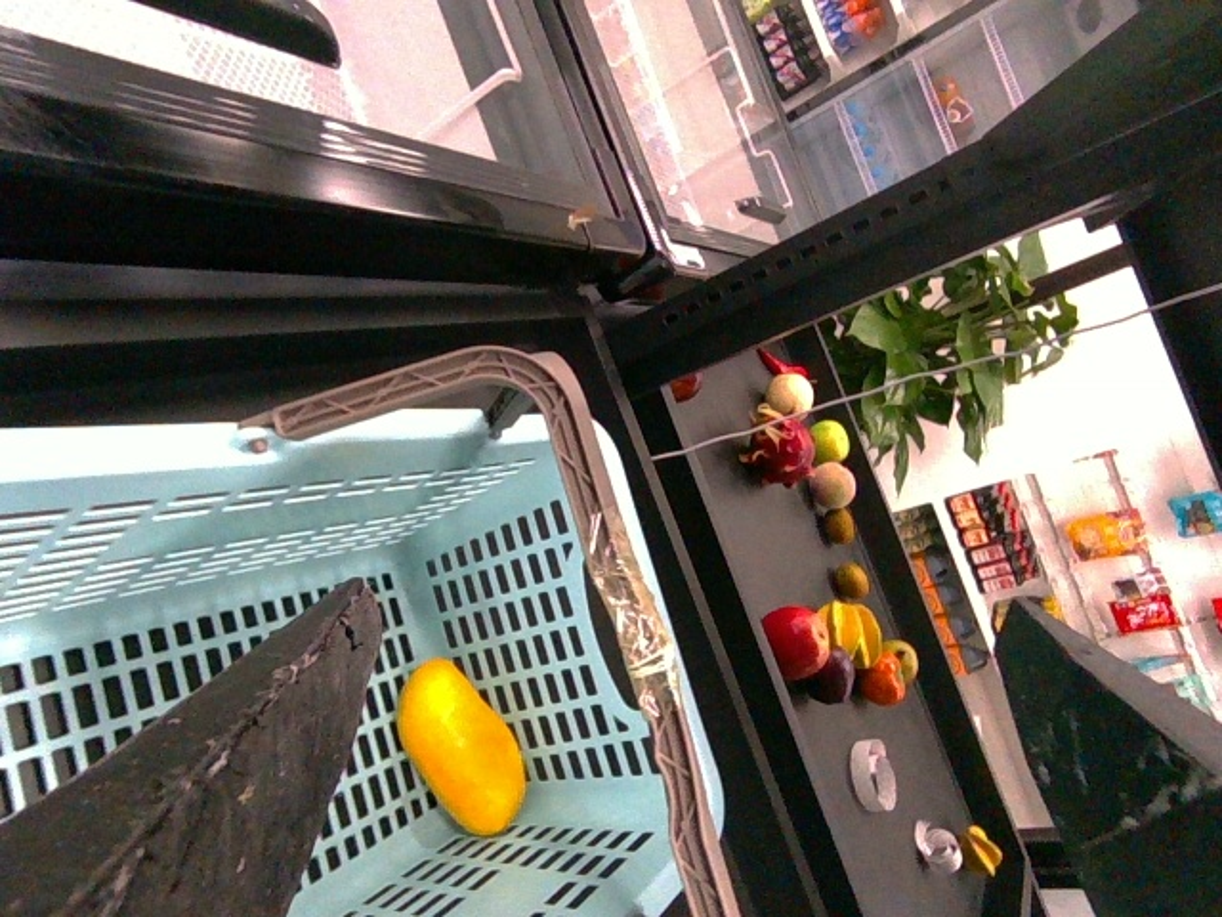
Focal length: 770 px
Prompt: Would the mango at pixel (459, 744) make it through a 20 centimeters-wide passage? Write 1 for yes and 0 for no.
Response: 1

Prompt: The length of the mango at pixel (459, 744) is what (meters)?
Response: 0.121 meters.

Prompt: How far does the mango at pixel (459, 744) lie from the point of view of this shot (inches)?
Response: 20.3 inches.

